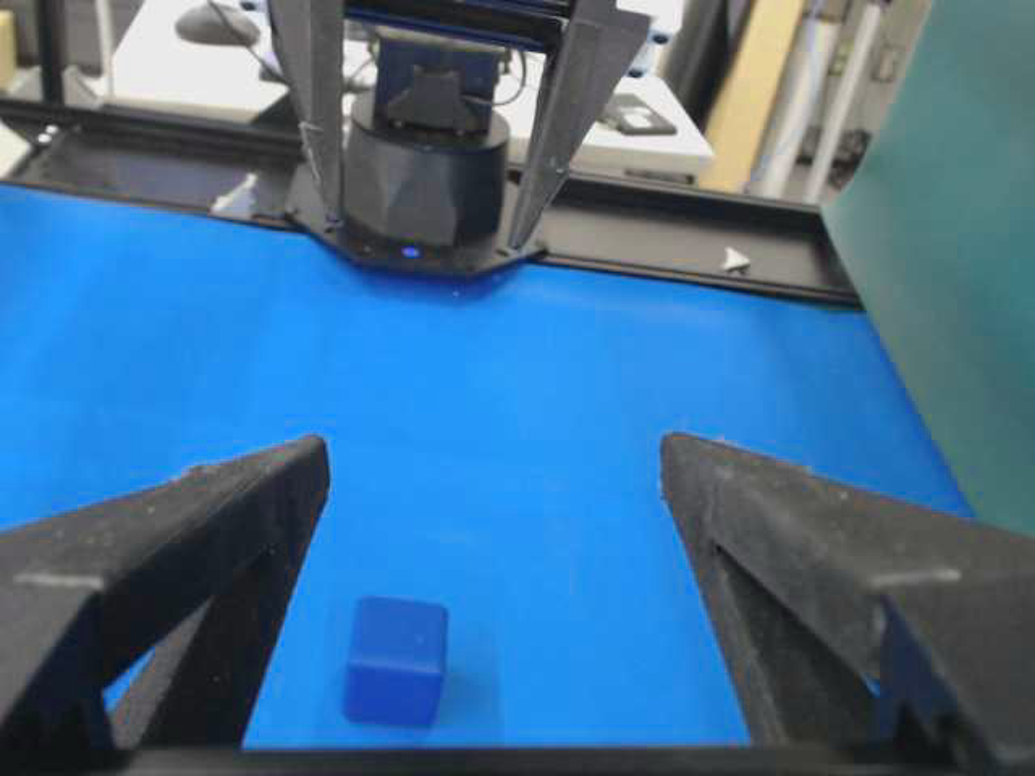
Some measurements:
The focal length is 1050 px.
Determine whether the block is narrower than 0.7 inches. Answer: no
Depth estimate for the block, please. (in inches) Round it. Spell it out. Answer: sixteen inches
